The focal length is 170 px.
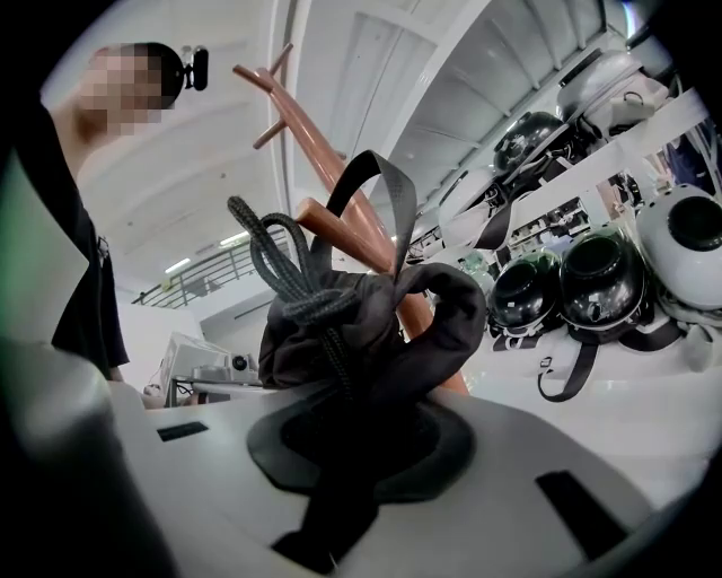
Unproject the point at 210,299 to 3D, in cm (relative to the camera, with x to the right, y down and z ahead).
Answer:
(-343.4, 18.7, 314.9)

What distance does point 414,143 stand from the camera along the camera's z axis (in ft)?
1.676

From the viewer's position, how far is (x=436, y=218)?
79.0cm

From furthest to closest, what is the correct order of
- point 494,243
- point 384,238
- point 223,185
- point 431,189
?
point 223,185
point 431,189
point 494,243
point 384,238

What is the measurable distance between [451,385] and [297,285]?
17.9 centimetres

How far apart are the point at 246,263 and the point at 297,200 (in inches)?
114.37

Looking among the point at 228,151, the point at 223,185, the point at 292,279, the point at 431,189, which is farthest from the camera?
the point at 223,185

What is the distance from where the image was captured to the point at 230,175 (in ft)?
10.098

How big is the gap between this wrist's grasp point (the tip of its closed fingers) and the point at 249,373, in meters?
0.146

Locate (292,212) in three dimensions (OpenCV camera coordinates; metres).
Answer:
(-0.863, -0.975, 1.943)

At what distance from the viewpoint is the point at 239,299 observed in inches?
130.39

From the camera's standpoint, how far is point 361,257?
0.456ft

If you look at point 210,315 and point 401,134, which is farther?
point 210,315

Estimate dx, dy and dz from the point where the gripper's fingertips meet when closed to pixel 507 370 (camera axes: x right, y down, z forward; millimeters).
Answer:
(498, 217, 345)

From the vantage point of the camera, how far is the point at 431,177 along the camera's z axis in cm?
86.0

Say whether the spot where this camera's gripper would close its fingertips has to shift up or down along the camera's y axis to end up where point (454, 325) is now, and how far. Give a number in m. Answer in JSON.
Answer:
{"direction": "up", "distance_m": 0.035}

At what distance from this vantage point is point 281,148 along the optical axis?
119.9 cm

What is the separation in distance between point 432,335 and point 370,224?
12.2 centimetres

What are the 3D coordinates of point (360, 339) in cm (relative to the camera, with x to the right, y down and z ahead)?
(-0.1, 2.5, 8.8)

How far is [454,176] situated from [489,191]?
610 mm

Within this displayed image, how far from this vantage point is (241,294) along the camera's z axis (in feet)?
11.011

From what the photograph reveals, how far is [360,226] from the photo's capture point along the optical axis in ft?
0.538

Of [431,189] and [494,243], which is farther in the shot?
[431,189]

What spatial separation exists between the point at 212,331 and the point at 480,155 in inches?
209.75

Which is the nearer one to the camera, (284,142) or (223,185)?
(284,142)

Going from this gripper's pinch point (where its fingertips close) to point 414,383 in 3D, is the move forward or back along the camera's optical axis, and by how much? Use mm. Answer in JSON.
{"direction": "back", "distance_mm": 29}

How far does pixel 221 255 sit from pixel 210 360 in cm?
463.6
